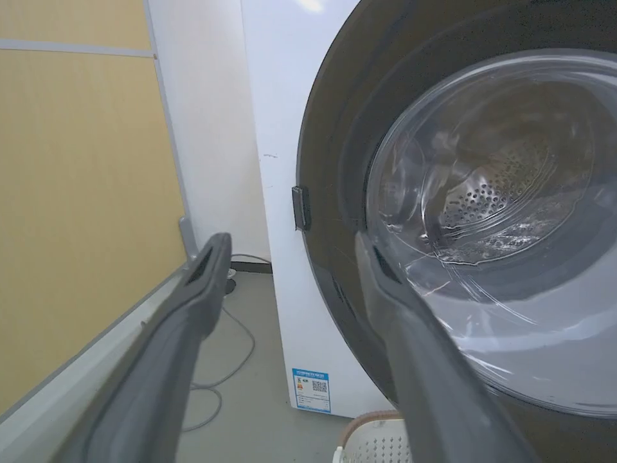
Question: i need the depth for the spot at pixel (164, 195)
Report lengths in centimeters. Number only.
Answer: 104.3

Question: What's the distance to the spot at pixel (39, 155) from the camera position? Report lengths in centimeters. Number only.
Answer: 64.6

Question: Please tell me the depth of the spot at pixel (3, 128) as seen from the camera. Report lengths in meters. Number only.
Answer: 0.573

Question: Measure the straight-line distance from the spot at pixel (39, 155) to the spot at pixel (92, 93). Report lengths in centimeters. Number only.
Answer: 21.3

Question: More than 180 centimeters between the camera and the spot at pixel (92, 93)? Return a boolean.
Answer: false

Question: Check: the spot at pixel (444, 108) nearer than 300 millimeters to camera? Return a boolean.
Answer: false

